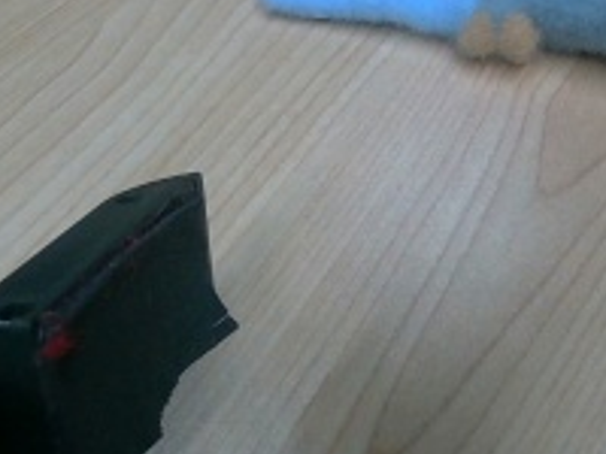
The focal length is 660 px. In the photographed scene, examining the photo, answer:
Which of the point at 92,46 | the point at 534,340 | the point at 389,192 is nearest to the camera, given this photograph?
the point at 534,340

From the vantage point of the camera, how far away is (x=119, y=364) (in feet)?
0.26

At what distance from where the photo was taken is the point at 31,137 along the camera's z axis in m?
0.17

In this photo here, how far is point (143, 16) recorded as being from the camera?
0.19m

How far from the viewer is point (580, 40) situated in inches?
5.23

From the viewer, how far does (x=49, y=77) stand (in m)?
0.19

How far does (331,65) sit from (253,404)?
81 millimetres

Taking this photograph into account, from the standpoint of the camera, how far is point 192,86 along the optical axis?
0.17 metres

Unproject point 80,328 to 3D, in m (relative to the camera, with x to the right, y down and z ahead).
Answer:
(-0.021, 0.010, 0.072)

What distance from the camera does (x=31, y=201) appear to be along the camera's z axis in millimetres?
164

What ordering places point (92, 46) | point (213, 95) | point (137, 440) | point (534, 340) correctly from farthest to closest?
1. point (92, 46)
2. point (213, 95)
3. point (534, 340)
4. point (137, 440)

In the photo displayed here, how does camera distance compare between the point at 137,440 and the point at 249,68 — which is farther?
the point at 249,68

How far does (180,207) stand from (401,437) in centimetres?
5.4

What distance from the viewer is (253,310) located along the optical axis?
5.21 inches

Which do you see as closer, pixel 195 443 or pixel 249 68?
pixel 195 443

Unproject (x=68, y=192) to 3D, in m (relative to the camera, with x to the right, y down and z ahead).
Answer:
(-0.052, -0.008, 0.162)

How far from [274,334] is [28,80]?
106 millimetres

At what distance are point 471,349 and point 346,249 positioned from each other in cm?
3.2

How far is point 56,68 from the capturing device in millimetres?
187

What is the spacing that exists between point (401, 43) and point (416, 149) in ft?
0.11

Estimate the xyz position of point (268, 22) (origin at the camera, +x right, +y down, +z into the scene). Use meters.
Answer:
(-0.009, -0.054, 0.174)

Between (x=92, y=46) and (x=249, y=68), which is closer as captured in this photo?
(x=249, y=68)
